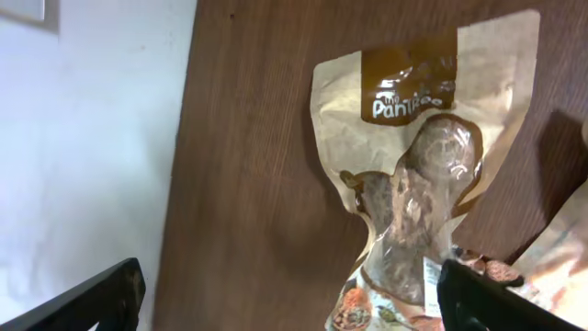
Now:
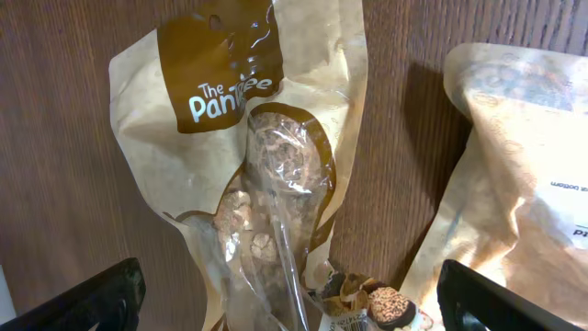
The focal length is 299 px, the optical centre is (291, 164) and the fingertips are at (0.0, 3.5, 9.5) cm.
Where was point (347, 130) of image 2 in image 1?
[499, 143]
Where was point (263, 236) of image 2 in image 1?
[414, 202]
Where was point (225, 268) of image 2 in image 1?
[389, 213]
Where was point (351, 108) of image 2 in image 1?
[505, 129]
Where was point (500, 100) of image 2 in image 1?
out of view
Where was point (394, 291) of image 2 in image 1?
[508, 266]
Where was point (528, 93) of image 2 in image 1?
out of view
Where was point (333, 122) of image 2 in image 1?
[490, 136]
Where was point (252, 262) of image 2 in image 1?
[402, 219]
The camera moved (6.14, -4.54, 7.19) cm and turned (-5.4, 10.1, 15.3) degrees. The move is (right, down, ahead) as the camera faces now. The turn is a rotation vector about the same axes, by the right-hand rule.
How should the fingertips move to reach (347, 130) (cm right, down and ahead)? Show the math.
Match in image 1: (499, 143)
Lens distortion: small
Corrected for the turn = (499, 143) rotated by (5.4, -10.1, -15.3) degrees = (417, 74)
Parallax in x = 417 - 347 = 70 px
Pixels from centre = 417 - 291 = 126 px
Depth = (focal length × move right - pixels from centre × move ahead) / parallax = (299 × 6.14 - 126 × 7.19) / 70 = (1835.86 - 905.94) / 70 = 929.92 / 70 = 13.3 cm
Right of the camera = (x - centre x) × depth / focal length = (347 - 291) × 13.3 / 299 = 2.5 cm
Down from the camera = (y - centre y) × depth / focal length = (130 - 164) × 13.3 / 299 = -1.5 cm
From the fingertips = (right, down, depth) - fingertips = (2.5, -1.5, 13.3) - (0.0, 3.5, 9.5) = (2.5, -5.0, 3.8) cm
Is that point where the fingertips would close? no
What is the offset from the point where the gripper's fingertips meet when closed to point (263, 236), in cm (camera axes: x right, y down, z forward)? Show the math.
Match in image 1: (414, 202)
Lens distortion: small
Corrected for the turn = (414, 202) rotated by (5.4, -10.1, -15.3) degrees = (358, 148)
Parallax in x = 358 - 263 = 95 px
Pixels from centre = 358 - 291 = 67 px
Depth = (focal length × move right - pixels from centre × move ahead) / parallax = (299 × 6.14 - 67 × 7.19) / 95 = (1835.86 - 481.73) / 95 = 1354.13 / 95 = 14.3 cm
Right of the camera = (x - centre x) × depth / focal length = (263 - 291) × 14.3 / 299 = -1.3 cm
Down from the camera = (y - centre y) × depth / focal length = (236 - 164) × 14.3 / 299 = 3.4 cm
From the fingertips = (right, down, depth) - fingertips = (-1.3, 3.4, 14.3) - (0.0, 3.5, 9.5) = (-1.3, -0.1, 4.8) cm
Is that point where the fingertips would close? no
